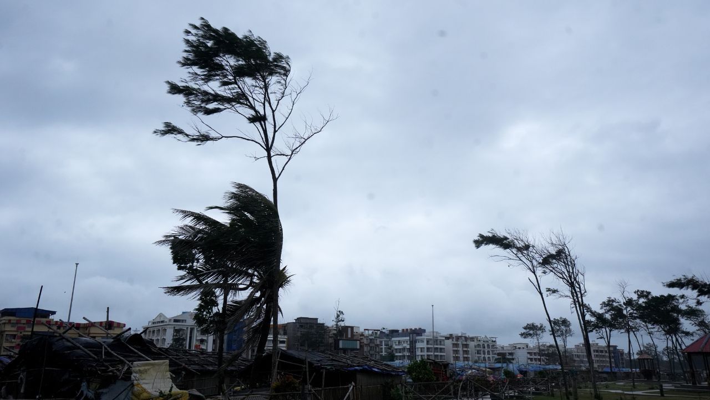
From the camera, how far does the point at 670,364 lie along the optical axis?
6581 cm

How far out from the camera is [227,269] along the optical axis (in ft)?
52.2

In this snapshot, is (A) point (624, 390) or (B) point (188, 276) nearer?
(B) point (188, 276)

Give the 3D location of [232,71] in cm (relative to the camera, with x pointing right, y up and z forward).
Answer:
(-473, 494, 1812)

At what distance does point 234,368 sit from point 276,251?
492 inches

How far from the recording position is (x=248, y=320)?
1580cm

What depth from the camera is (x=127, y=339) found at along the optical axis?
18.2 metres

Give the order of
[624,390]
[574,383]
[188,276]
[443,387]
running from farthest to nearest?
[624,390]
[574,383]
[443,387]
[188,276]

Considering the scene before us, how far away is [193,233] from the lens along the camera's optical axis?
1666cm

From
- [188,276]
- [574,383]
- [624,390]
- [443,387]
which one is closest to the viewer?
[188,276]

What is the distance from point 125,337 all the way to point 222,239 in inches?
252

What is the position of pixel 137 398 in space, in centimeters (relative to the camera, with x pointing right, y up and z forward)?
(-618, -563, 1337)

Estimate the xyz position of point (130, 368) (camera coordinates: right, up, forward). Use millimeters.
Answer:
(-7168, -5378, 15047)

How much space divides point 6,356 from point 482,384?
84.3ft

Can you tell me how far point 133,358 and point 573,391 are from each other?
23.7 m

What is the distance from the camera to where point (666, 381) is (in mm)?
50375

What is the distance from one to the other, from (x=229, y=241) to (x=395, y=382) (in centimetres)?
1385

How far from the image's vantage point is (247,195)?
54.3 ft

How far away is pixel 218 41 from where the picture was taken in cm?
1758

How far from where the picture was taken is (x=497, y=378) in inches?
1319

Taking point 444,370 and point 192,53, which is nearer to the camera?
point 192,53

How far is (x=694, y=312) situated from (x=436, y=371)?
3773 centimetres

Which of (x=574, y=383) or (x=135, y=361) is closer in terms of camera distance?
(x=135, y=361)
